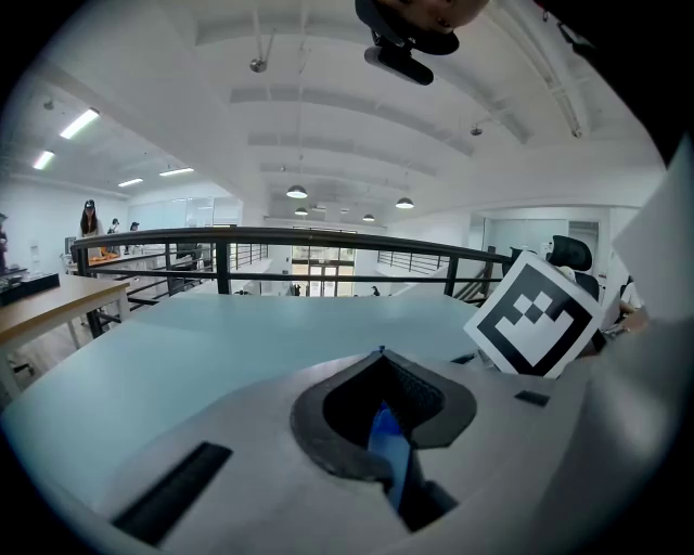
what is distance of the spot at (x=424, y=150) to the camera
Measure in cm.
343.8cm

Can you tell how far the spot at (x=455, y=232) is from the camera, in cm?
411.8cm

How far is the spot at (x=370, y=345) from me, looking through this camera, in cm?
32.6cm

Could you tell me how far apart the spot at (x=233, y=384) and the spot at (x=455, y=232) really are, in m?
5.368m

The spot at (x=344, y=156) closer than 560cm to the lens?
yes

